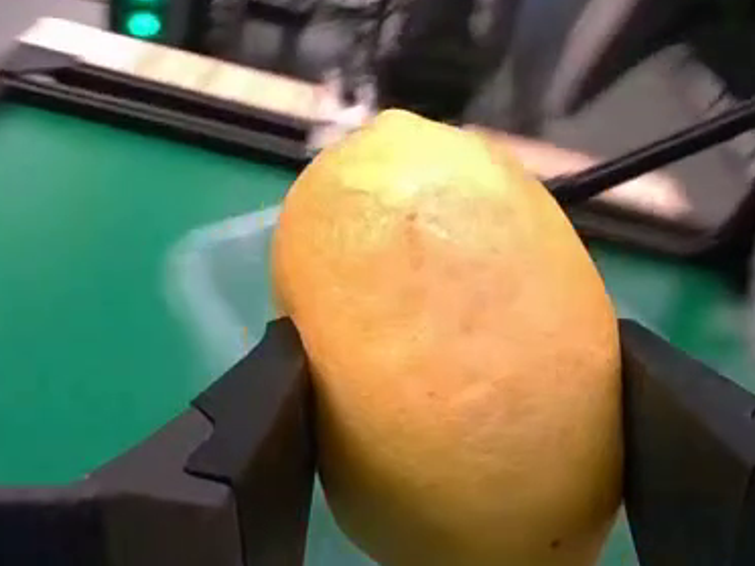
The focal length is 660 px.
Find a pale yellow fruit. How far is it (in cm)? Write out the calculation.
Location: (441, 291)
Opposite edges: (318, 393), (616, 322)
Span in the image = √((616 - 318)² + (393 - 322)²) = 306 px
Physical span ≈ 4.4 cm
Depth = focal length · physical span / span in the image = 660 · 4.4 / 306 = 9.5 cm
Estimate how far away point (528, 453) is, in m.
0.085
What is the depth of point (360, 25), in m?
2.786
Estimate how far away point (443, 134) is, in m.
0.100
